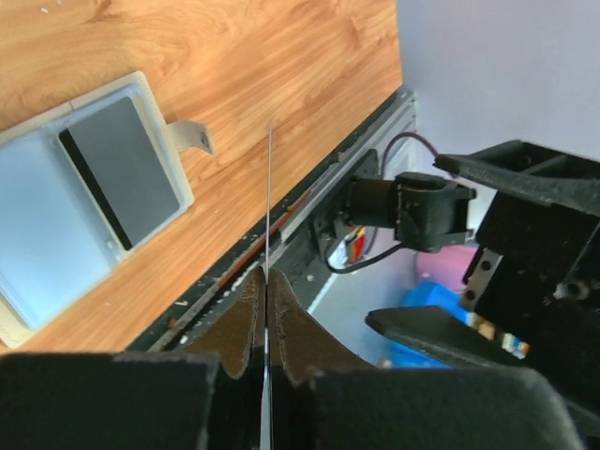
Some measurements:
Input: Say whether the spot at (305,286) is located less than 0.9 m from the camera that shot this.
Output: yes
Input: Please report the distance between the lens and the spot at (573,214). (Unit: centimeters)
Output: 20.7 cm
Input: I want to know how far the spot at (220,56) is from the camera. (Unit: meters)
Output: 0.327 m
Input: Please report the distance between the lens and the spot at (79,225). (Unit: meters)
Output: 0.232 m
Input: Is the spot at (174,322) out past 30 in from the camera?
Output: no
